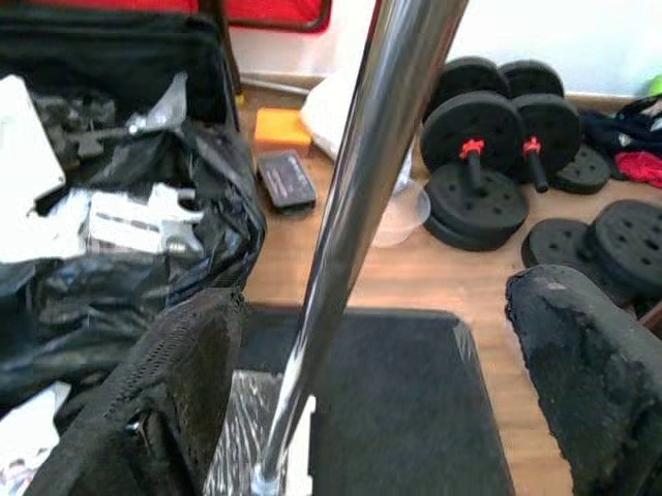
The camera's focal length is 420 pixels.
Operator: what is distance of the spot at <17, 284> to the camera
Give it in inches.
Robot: 17.4 in
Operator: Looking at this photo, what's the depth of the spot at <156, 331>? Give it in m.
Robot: 0.079 m
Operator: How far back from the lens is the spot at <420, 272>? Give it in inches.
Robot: 29.9 in
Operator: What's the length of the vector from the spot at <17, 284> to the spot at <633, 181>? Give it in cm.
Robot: 123.1 cm
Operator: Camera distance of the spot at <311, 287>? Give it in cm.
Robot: 15.4 cm
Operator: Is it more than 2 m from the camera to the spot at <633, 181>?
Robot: no
